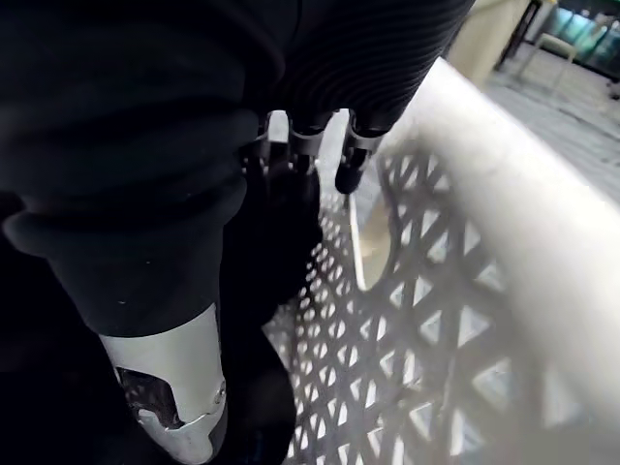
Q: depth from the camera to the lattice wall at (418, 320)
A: 8.8 cm.
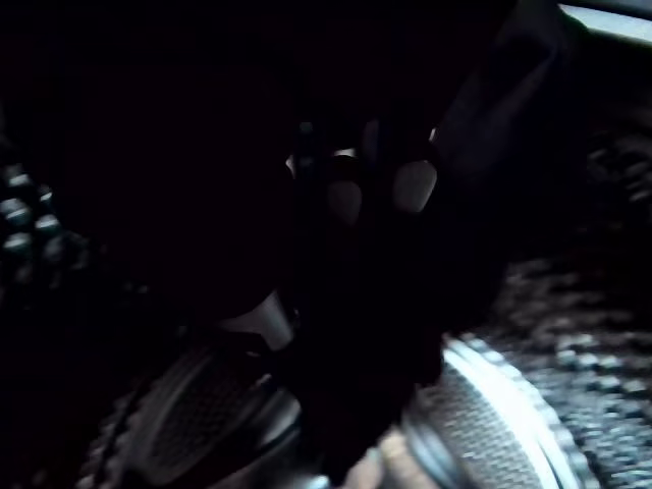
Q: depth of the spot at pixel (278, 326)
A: 7.3 cm.
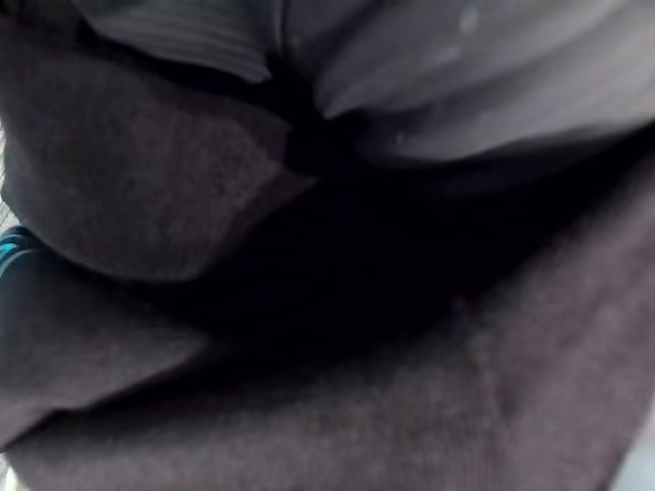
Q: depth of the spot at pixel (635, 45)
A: 6.5 cm.
